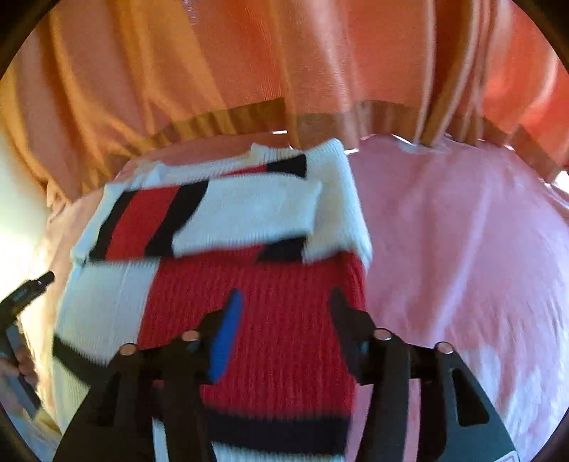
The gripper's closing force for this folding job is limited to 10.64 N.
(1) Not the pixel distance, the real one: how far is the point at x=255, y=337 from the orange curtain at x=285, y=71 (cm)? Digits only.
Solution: 32.7
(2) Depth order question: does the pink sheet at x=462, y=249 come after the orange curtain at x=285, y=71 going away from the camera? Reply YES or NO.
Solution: NO.
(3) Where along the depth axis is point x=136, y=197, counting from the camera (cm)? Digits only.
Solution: 31.2
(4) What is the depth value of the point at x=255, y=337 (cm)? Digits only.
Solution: 18.5
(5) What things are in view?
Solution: Folded cloth, sheet, curtain, black gripper parts
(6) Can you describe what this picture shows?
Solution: A partly folded piece of cloth with red, black and pale blue areas lies on a pinkish-purple sheet in front of an orange curtain, with black gripper fingers at the bottom.
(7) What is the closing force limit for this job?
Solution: 10.64 N
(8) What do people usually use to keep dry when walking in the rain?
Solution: An umbrella or raincoat
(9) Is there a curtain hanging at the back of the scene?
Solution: Yes, a curtain hangs across the back.
